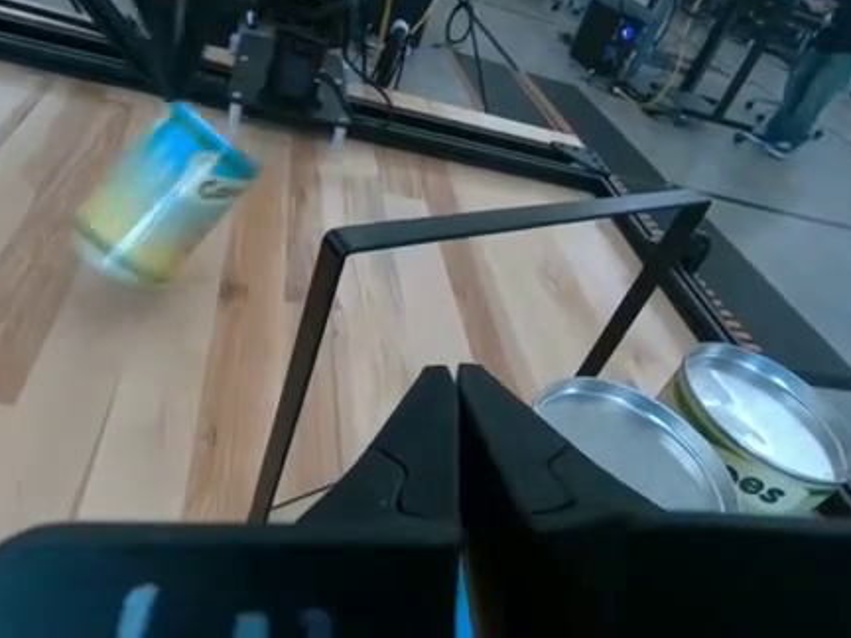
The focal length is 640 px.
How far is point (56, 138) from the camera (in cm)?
51.6
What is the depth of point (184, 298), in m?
0.406
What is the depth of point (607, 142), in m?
3.682
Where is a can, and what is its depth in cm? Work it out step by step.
Position in the image: (180, 178)
Opposite edges: (101, 269), (217, 132)
Size in pixels = sqrt((217 - 101)**2 + (269 - 132)**2) = 180 px
Real size ~ 10.2 cm
Distance = focal length * real size / size in pixels = 640 * 10.2 / 180 = 36.3 cm
